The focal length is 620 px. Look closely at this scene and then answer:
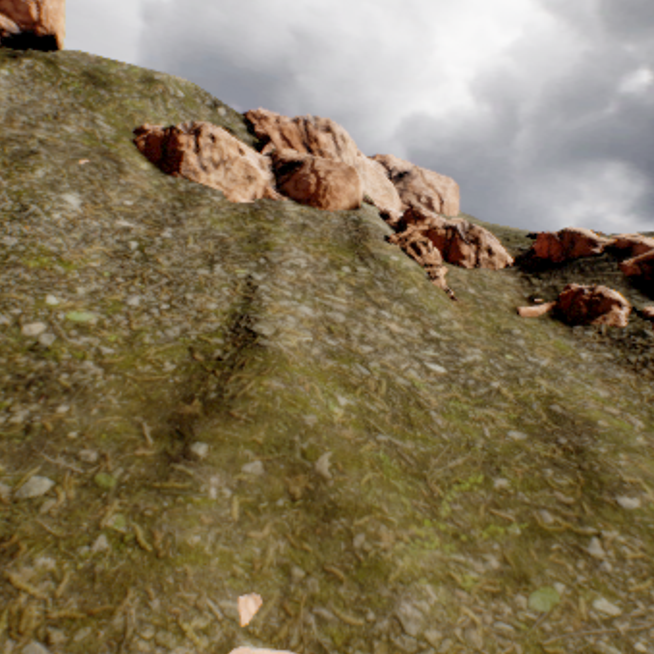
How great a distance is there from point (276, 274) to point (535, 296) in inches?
1018

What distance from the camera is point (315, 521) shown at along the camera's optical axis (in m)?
27.7

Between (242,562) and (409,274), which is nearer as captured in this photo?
(242,562)

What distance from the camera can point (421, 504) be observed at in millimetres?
29755

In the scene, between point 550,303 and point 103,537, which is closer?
point 103,537

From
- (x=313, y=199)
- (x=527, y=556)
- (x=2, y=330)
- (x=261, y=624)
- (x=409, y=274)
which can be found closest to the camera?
(x=261, y=624)

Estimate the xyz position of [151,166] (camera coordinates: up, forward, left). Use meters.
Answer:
(16.84, 64.11, 17.81)

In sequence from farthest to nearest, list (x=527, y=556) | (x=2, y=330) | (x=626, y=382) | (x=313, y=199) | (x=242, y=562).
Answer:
(x=313, y=199)
(x=626, y=382)
(x=2, y=330)
(x=527, y=556)
(x=242, y=562)

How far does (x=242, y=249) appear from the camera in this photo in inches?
2027

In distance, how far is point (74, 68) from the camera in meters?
77.4

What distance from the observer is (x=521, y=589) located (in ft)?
84.7

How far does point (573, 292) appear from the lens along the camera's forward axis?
5445cm

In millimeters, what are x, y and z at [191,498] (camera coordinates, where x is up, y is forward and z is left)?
(-6934, 28084, 5458)

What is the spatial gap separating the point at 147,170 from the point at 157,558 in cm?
4642

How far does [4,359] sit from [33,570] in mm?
14884

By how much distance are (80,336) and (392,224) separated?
3774cm

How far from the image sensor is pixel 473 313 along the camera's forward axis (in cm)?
5203

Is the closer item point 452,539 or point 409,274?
point 452,539

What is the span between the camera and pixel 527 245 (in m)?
71.3

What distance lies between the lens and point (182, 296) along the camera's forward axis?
145 ft

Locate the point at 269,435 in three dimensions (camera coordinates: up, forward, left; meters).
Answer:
(-5.04, 31.89, 2.63)

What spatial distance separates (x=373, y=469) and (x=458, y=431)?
7032mm

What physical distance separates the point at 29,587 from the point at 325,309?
25.8 metres
